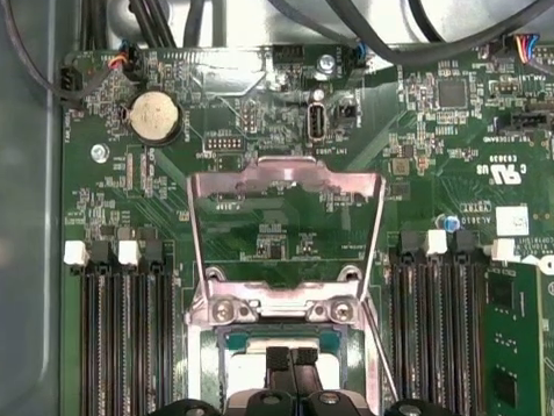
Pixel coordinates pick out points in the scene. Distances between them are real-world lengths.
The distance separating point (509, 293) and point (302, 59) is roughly 12 cm.
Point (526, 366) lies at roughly 16 cm from the camera.
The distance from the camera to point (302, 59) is 19 cm.
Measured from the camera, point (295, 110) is 19 cm away.
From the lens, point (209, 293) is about 17 cm away.
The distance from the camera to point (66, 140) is 19 cm.
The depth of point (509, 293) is 17 cm.
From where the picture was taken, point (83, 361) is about 18 cm away.
